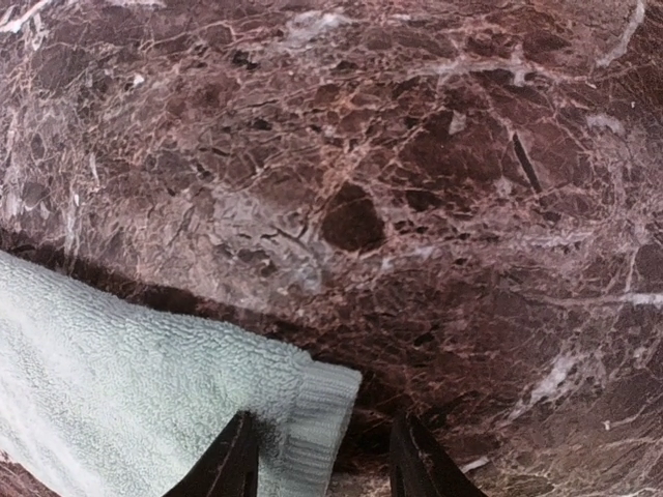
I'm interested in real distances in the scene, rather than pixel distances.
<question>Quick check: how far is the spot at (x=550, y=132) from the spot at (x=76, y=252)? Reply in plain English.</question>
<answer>The direct distance between the spot at (x=550, y=132) and the spot at (x=76, y=252) works out to 152 mm.</answer>
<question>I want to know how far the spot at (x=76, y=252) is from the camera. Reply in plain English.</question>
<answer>The z-distance from the camera to the spot at (x=76, y=252) is 102 mm.</answer>
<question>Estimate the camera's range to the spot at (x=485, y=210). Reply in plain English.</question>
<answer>Along the camera's viewing axis, the spot at (x=485, y=210) is 84 mm out.</answer>
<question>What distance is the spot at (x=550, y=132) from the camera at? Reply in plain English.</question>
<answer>From the lens, the spot at (x=550, y=132) is about 79 mm away.</answer>
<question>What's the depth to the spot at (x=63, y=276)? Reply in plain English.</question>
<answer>Relative to the camera, the spot at (x=63, y=276) sits at a depth of 99 mm.</answer>
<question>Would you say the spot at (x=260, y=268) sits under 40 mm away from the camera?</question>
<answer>No</answer>
